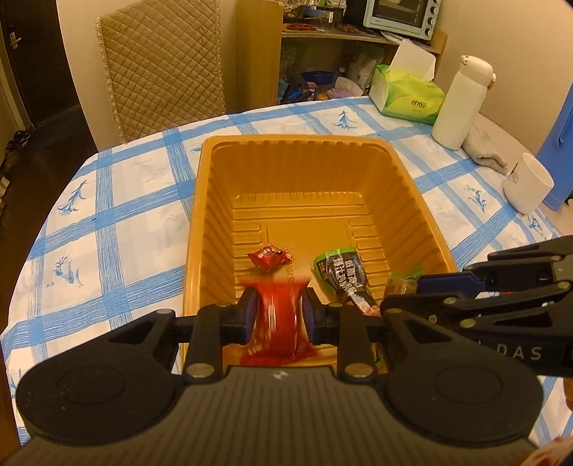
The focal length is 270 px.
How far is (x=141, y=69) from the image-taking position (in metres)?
0.698

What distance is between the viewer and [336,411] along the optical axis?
0.154 feet

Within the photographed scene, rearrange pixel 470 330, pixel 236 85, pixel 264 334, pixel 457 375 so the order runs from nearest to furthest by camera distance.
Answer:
1. pixel 457 375
2. pixel 470 330
3. pixel 264 334
4. pixel 236 85

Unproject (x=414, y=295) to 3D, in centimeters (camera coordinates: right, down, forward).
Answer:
(7.3, 3.6, 14.0)

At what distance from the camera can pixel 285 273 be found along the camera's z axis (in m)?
0.254

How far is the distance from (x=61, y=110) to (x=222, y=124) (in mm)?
2714

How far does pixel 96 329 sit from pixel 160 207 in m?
0.156

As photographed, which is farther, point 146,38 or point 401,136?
point 146,38

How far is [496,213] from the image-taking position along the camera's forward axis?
13.32 inches

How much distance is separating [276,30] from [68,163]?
5.631ft

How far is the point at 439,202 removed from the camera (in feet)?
1.102

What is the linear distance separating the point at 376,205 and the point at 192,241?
0.207 m

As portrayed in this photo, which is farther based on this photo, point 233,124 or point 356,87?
point 356,87

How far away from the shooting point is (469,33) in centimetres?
75.3

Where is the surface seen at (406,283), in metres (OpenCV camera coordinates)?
(0.078, 0.033, 0.161)

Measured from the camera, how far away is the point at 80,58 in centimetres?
65.5

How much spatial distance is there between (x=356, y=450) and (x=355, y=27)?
1.252 meters

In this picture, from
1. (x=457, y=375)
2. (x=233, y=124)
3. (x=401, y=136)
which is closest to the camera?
(x=457, y=375)

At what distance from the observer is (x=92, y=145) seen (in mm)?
1538

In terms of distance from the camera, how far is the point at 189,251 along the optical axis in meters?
0.185

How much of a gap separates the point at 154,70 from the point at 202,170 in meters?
0.793

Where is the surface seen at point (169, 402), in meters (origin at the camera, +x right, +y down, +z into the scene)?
(-0.025, 0.037, 0.047)

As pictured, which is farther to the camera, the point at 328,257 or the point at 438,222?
the point at 438,222
